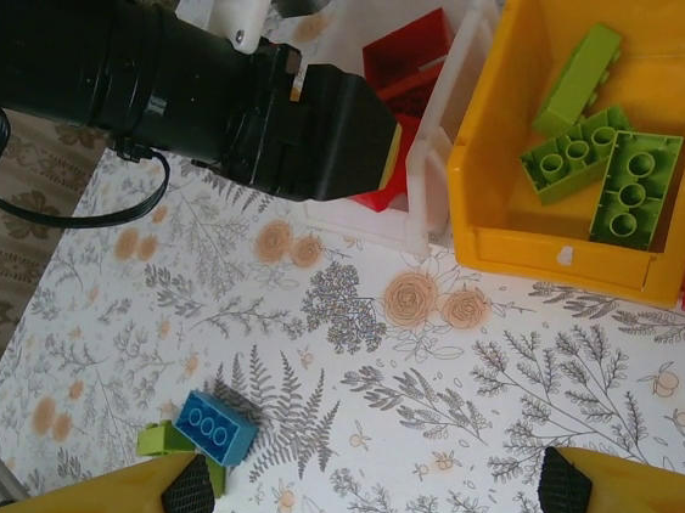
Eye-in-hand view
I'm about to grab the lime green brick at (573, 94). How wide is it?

2.4 centimeters or so.

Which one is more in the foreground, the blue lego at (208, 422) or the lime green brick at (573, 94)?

the lime green brick

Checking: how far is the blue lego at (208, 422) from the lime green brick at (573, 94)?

approx 34.1 centimeters

